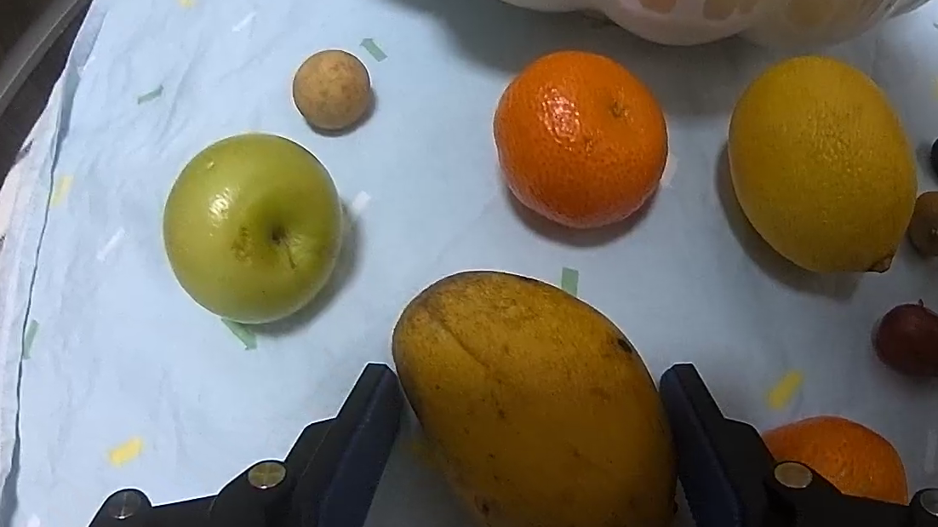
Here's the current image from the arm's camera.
Q: Suppose the wrist-camera picture is spun 180 degrees. Of the green apple or the mango, which ends up closer to the image's bottom?
(1) the green apple
(2) the mango
A: (1)
Q: If someone looked at this image through the back of the sheet, on which side of the mandarin located at (579, 131) would they see the lemon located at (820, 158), left or right?
(1) right
(2) left
A: (2)
Q: From the camera's view, the space between the mango and the green apple lies on which side of the green apple, left or right?
(1) left
(2) right
A: (2)
Q: Suppose the photo is turned upside down. Does the green apple end up nearer the top than the mandarin located at (579, 131)?
(1) no
(2) yes
A: (2)
Q: If the image is rotated 180 degrees, which side of the mango does the green apple end up on: left or right?
(1) right
(2) left
A: (1)
Q: To spot the lemon near the beginning of an edge-to-edge sweep of the photo, should the sweep begin at the left or right edge?
(1) right
(2) left
A: (1)
